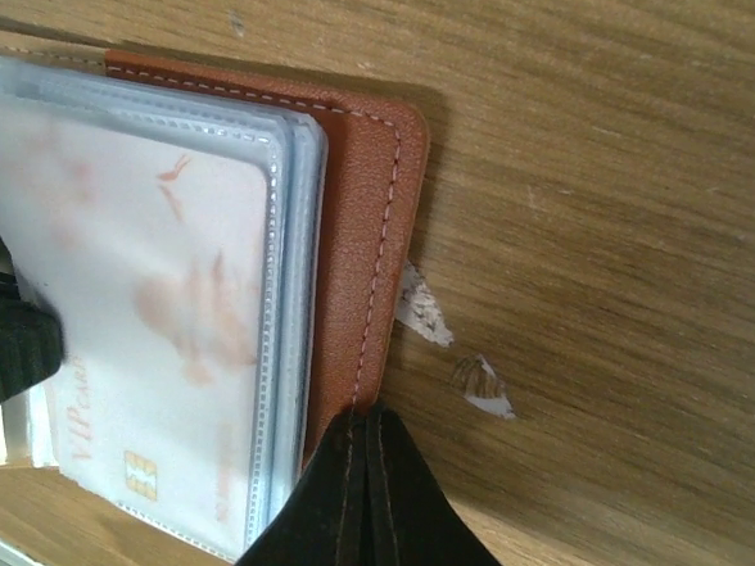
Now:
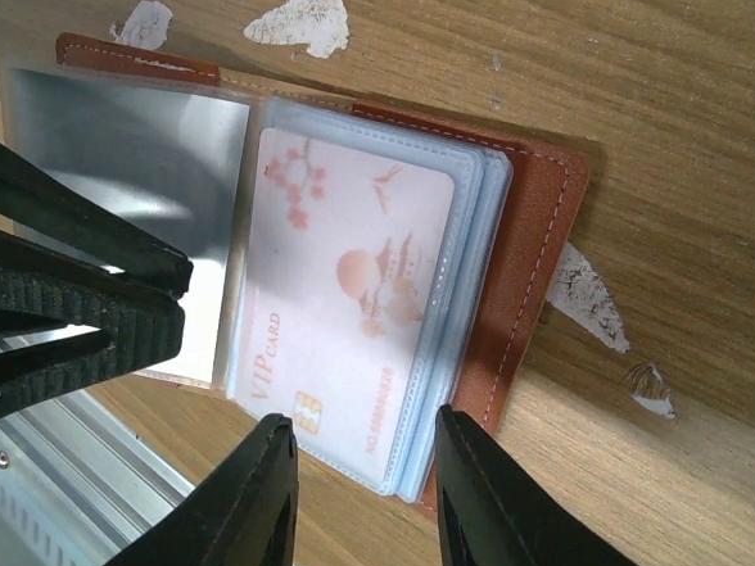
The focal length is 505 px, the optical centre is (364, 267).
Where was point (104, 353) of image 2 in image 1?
moved
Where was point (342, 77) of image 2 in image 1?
[39, 9]
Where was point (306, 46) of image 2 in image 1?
out of view
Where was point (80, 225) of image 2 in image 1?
out of view
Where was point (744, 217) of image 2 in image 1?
[562, 157]
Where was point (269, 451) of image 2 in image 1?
on the gripper
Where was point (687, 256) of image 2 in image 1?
[503, 215]
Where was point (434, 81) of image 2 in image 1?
[155, 3]
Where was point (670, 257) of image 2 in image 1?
[483, 218]
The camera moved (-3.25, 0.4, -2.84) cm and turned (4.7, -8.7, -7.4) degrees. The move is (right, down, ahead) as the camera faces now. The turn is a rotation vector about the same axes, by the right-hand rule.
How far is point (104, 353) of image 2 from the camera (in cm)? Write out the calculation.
Same point in image 1: it moved, so can't triangulate
Estimated depth: about 11.1 cm
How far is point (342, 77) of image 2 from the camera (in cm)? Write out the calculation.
Same point in image 1: (39, 9)
Lens distortion: small
Without the rotation = (39, 9) rotated by (-4.7, 8.7, 7.4) degrees = (176, 45)
Shift in x = 176 - 342 = -166 px
Pixels from centre = 176 - 364 = -188 px
Depth = (focal length * move right - pixels from centre * move ahead) / shift = (505 * (-3.25) - (-188) * (-2.84)) / (-166) = (-1641.25 - 533.92) / (-166) = -2175.17 / (-166) = 13.1 cm
